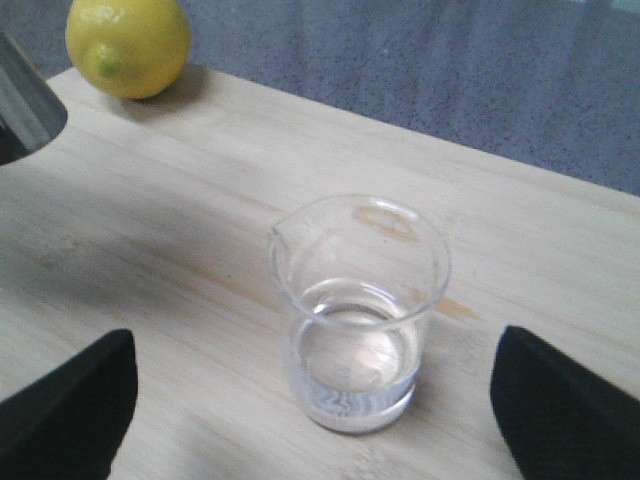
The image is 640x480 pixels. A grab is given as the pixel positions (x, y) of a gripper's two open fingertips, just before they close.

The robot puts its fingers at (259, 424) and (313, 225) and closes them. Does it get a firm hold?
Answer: Yes

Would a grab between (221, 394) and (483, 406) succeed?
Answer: No

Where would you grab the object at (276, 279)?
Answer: [[237, 296], [468, 315]]

